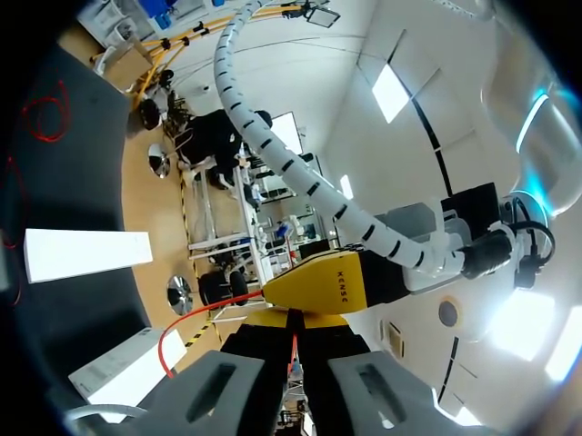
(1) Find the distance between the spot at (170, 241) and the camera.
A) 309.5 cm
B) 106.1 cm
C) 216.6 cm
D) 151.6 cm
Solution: D
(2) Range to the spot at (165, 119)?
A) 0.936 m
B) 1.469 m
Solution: B
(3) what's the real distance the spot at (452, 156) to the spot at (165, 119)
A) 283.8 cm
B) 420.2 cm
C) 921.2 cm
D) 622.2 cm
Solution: A
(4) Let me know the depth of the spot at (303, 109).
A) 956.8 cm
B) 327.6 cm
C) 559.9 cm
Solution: B
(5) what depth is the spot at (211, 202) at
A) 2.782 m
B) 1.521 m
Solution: A
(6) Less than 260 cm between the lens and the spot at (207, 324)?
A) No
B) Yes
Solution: B
